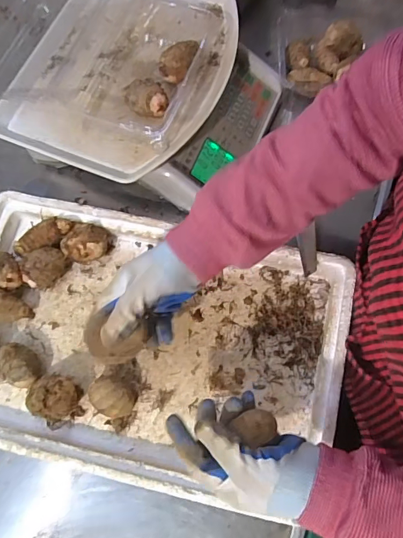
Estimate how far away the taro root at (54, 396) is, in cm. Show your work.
Opposite edges: (26, 396), (82, 396)
Physical span ≈ 6.3 cm
Span in pixels = 82 - 26 = 56 px
Focal length ≈ 410 px
Depth = focal length · physical span / span in pixels = 410 · 6.3 / 56 = 46.1 cm
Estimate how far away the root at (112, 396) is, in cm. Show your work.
Opposite edges: (87, 396), (138, 396)
Physical span ≈ 5.7 cm
Span in pixels = 138 - 87 = 51 px
Depth = focal length · physical span / span in pixels = 410 · 5.7 / 51 = 45.8 cm
